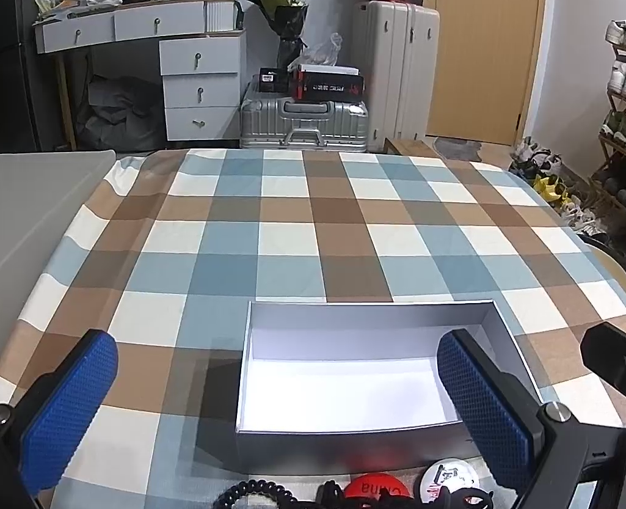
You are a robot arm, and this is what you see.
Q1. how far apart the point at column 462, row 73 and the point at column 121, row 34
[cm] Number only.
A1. 177.2

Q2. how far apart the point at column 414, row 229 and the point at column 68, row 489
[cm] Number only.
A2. 43.2

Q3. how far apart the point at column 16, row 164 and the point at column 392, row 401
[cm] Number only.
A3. 58.3

